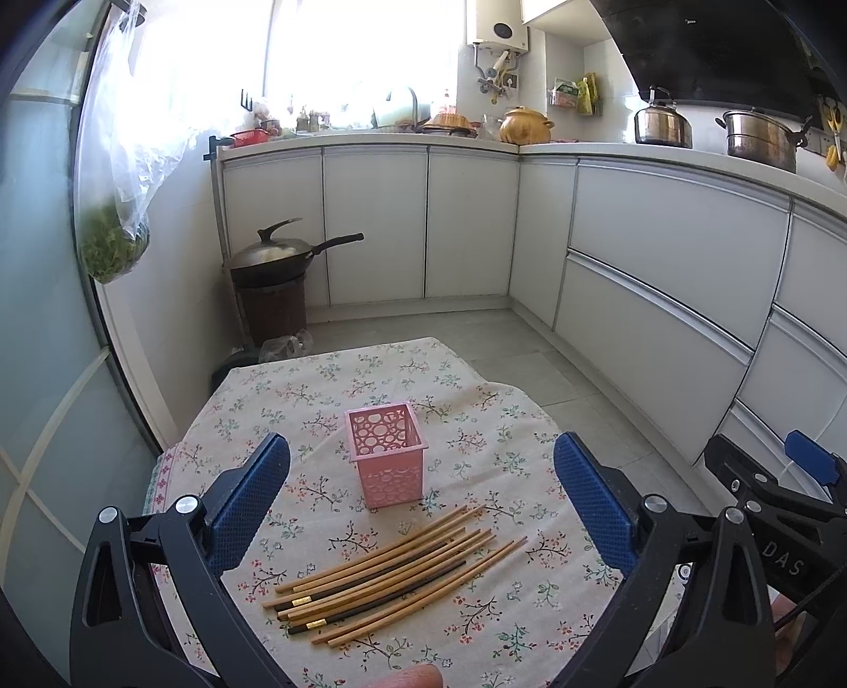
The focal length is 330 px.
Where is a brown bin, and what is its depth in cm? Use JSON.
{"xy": [275, 312], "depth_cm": 99.4}
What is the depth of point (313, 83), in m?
1.283
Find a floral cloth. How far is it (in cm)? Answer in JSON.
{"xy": [477, 440], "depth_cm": 45.5}
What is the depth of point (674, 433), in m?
0.631
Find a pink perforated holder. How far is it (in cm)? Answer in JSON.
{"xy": [390, 454], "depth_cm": 30.6}
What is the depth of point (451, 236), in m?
1.293
